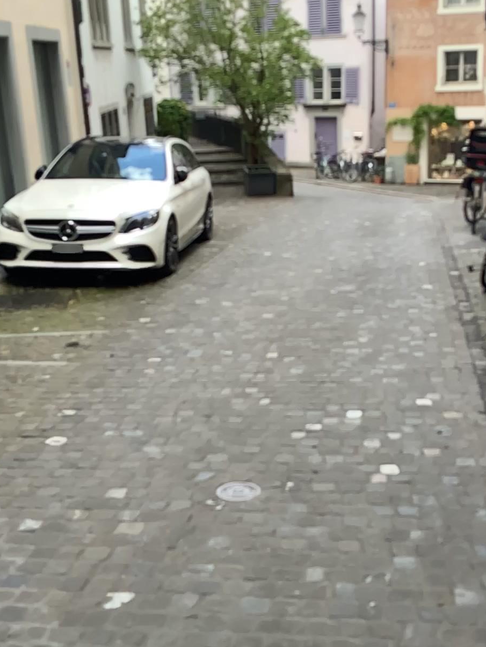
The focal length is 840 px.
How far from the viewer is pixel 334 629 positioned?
8.56 ft

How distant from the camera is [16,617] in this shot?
2.76 m

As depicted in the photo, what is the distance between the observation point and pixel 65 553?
3147 mm

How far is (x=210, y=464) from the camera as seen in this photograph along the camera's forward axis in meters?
3.90

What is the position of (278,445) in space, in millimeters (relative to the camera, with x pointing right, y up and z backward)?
(175, -591, -4112)

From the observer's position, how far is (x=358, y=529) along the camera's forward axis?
3230 mm

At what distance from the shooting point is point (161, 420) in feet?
14.9

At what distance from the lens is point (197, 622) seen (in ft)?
8.80

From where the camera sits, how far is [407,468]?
3753 mm

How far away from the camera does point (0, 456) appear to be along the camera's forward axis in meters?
4.12

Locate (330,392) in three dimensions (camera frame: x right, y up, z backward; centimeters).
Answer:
(51, -40, -485)

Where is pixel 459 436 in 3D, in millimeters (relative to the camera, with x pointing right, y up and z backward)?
(1061, -554, -4078)
